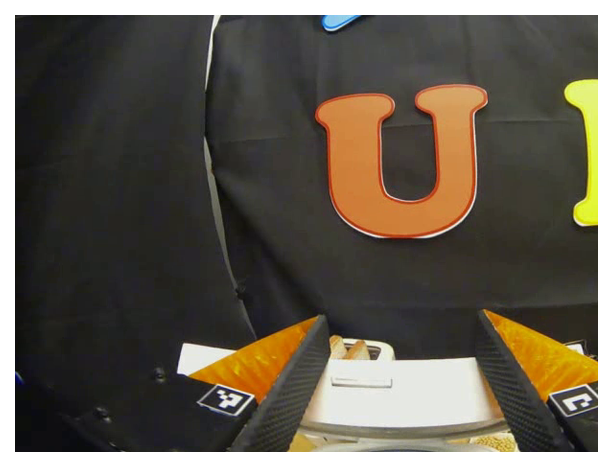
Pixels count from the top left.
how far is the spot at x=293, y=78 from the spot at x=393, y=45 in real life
~8.0 in.

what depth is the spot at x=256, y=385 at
~3.9 in.

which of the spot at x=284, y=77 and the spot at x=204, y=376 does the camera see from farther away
The spot at x=284, y=77.

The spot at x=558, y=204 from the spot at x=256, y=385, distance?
~18.8 in.

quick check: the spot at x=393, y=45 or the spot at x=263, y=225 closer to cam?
The spot at x=393, y=45.

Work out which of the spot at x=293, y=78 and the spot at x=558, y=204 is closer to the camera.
The spot at x=558, y=204.

